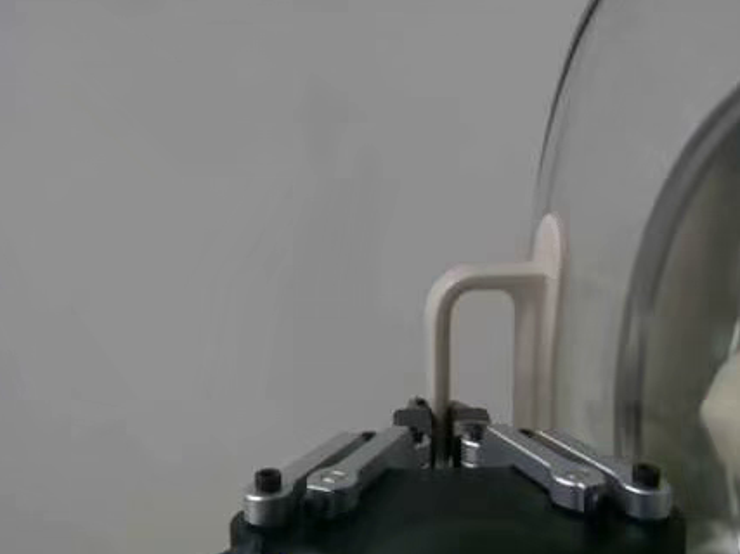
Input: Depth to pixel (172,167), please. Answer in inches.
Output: The camera is 21.9 in from pixel (172,167).
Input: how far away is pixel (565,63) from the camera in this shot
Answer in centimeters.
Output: Maybe 51.6 cm.
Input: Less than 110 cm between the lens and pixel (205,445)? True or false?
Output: True
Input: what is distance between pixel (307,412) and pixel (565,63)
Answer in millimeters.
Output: They're about 405 mm apart.
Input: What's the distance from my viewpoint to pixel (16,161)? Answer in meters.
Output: 0.572 m.
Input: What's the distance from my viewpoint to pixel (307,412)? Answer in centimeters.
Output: The camera is 54.1 cm from pixel (307,412).
